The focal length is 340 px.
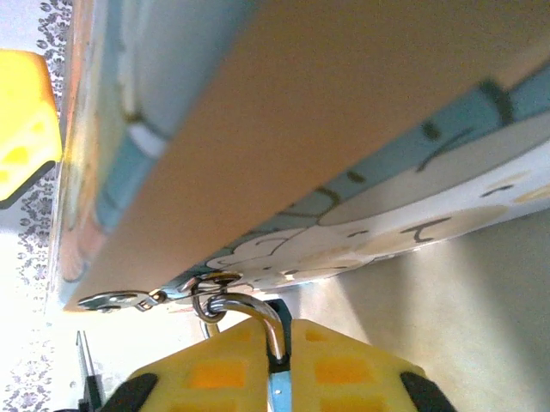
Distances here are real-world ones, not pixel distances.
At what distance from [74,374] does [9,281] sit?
22.0 cm

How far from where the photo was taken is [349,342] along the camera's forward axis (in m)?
0.076

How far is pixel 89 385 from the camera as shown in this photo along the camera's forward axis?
1.444 feet

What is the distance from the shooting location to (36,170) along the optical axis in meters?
0.123

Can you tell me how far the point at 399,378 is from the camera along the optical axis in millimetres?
62

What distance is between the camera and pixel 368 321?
94 mm

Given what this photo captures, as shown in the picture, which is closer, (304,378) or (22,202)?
(304,378)

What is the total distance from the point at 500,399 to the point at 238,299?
0.061 metres

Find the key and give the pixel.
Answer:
(277, 389)

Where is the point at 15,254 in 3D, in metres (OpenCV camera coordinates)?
(-0.444, 0.077, 0.571)

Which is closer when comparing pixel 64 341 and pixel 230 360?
pixel 230 360

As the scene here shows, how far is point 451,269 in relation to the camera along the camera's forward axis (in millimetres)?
76

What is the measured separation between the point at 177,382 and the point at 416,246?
61 mm

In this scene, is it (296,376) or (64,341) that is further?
(64,341)

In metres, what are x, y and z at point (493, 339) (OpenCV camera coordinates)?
(0.045, 0.026, 0.068)

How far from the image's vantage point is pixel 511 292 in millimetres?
66

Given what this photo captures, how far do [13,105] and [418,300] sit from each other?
0.413ft

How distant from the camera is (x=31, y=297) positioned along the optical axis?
23.29 inches
